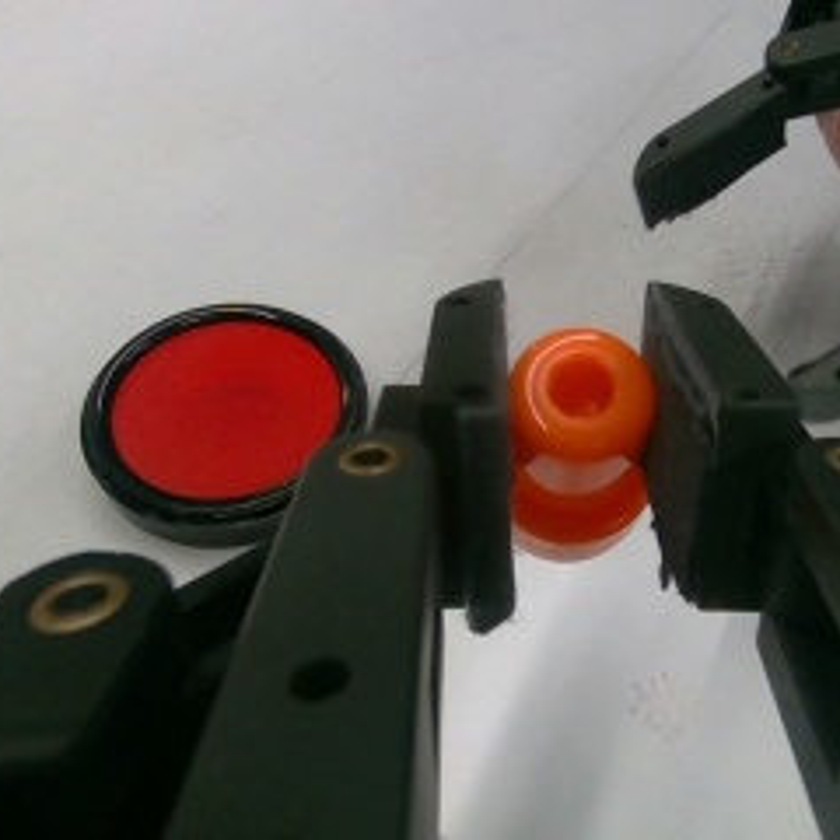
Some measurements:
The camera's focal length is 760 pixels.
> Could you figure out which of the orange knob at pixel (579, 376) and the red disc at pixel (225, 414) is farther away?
It would be the red disc.
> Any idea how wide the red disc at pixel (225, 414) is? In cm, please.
roughly 5.4 cm
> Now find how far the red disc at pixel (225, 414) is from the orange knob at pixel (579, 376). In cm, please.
approx 11.9 cm
